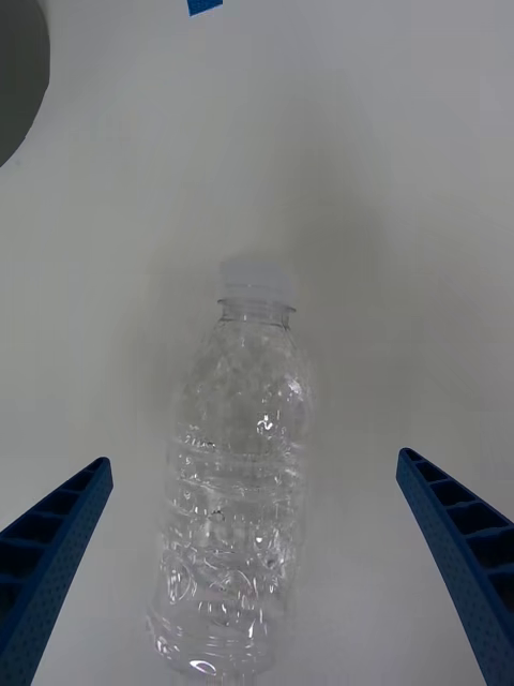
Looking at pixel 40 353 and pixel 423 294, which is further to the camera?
pixel 40 353

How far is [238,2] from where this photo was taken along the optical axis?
22.2 centimetres

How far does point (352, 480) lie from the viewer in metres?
0.199

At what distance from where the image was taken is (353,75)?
209 mm

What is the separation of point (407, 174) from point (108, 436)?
0.662ft

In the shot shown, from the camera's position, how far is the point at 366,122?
0.676 feet

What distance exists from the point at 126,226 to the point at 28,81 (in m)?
0.099

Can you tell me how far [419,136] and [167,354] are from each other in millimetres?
164

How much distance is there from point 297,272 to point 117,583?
18.7 centimetres

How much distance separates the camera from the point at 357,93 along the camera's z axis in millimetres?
208

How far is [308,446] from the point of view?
8.04 inches

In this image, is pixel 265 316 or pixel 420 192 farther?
pixel 420 192

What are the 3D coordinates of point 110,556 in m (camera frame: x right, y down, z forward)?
(-0.075, 0.112, 0.222)

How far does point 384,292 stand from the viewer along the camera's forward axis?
201 millimetres

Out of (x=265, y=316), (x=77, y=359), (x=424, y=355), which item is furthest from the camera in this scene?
(x=77, y=359)

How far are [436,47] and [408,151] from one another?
53 mm

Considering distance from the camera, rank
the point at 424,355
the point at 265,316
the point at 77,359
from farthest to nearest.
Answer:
the point at 77,359, the point at 424,355, the point at 265,316

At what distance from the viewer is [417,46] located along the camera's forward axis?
203 millimetres

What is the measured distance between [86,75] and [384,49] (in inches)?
6.48

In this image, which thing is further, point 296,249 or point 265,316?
point 296,249

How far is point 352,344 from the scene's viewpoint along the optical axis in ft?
0.665

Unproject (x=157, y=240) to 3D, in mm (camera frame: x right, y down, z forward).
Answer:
(-50, -56, 225)

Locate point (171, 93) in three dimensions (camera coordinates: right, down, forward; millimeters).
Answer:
(-44, -138, 227)
